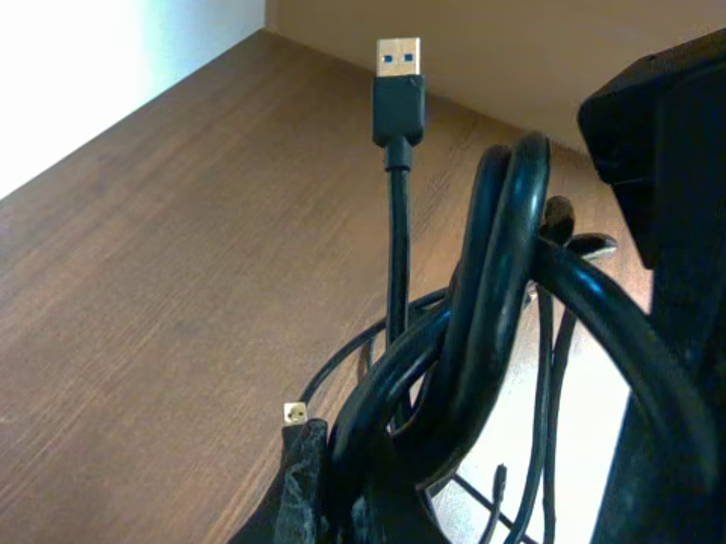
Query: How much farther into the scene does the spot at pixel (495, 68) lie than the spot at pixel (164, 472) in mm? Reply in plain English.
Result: The range offset of the spot at pixel (495, 68) beyond the spot at pixel (164, 472) is 377 mm.
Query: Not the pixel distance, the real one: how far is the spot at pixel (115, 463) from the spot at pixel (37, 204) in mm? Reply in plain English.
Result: The direct distance between the spot at pixel (115, 463) and the spot at pixel (37, 204) works out to 315 mm.
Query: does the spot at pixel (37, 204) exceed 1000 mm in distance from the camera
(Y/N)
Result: N
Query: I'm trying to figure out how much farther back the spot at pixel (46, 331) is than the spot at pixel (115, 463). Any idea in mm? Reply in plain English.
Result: Behind the spot at pixel (115, 463), at a greater camera distance, sits the spot at pixel (46, 331), by 59 mm.
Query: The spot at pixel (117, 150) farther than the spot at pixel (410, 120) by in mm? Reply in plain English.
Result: The depth gap between the spot at pixel (410, 120) and the farther spot at pixel (117, 150) is 478 mm.
